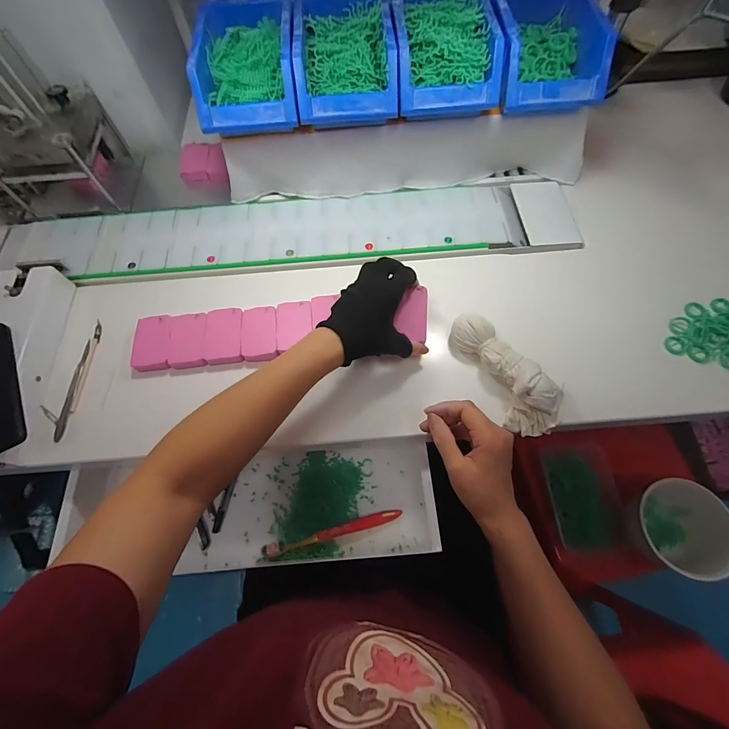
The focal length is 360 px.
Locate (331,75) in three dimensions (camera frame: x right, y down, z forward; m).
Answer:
(-0.041, -0.360, 0.453)

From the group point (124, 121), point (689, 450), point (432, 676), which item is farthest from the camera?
point (689, 450)

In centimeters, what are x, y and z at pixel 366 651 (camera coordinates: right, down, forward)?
(0.1, 20.1, 25.4)

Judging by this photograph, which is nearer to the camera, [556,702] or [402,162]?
[556,702]

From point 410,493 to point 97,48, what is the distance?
30.47 inches

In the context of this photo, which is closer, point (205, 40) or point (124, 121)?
point (205, 40)

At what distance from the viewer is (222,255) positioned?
52.6cm

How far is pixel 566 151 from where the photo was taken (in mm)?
544

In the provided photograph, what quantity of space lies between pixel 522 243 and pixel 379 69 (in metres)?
0.298

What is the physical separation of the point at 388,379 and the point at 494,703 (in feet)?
1.005

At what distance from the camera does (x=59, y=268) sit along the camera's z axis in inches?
19.99

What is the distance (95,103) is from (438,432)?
0.690m

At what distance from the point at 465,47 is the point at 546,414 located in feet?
1.474

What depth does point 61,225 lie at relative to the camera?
567 millimetres

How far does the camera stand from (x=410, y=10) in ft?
1.542

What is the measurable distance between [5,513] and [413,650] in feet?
4.658

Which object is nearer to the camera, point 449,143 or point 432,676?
point 432,676

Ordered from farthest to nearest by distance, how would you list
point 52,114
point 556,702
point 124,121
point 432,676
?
point 124,121 → point 52,114 → point 556,702 → point 432,676

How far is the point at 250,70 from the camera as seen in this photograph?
45.9cm

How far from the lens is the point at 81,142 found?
1.692ft

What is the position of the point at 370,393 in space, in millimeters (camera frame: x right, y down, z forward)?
(7, 36, 456)

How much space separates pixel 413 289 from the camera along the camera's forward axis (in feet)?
1.446

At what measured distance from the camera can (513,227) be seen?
542 mm
